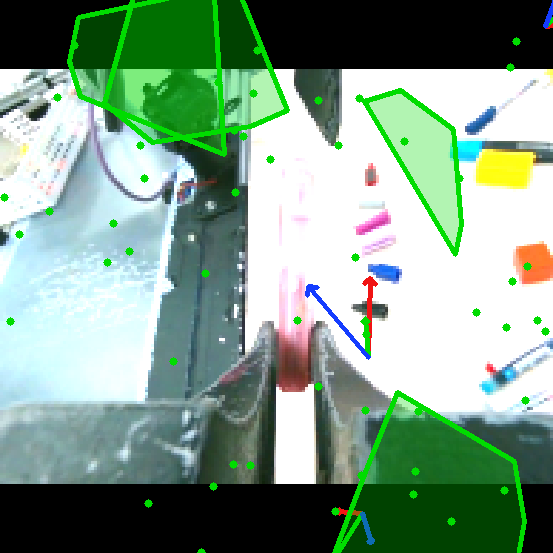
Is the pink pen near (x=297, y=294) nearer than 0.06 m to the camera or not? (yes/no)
No

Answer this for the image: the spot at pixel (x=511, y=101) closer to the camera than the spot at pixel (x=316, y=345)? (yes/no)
No

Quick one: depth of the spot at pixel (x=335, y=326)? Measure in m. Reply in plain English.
The depth at the spot at pixel (x=335, y=326) is 0.369 m.

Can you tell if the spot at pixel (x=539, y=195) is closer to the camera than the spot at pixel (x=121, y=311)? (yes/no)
Yes

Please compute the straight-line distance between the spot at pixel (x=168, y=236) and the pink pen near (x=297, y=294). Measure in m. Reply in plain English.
The real-world distance between the spot at pixel (x=168, y=236) and the pink pen near (x=297, y=294) is approximately 0.459 m.

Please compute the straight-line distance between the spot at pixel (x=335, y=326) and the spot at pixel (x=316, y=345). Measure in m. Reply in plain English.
The Euclidean distance from the spot at pixel (x=335, y=326) to the spot at pixel (x=316, y=345) measures 0.260 m.

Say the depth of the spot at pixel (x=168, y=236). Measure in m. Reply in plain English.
The spot at pixel (x=168, y=236) appears at a camera distance of 0.551 m.

